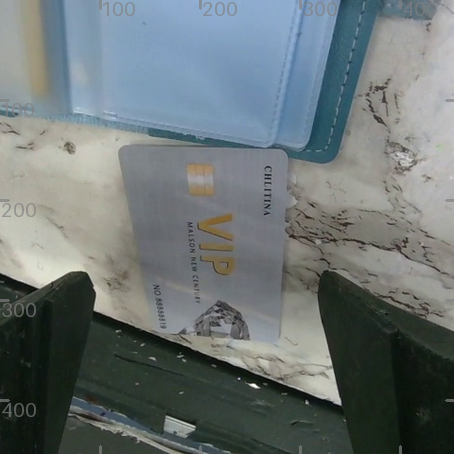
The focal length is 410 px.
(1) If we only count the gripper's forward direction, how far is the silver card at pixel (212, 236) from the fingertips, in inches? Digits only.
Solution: 0.5
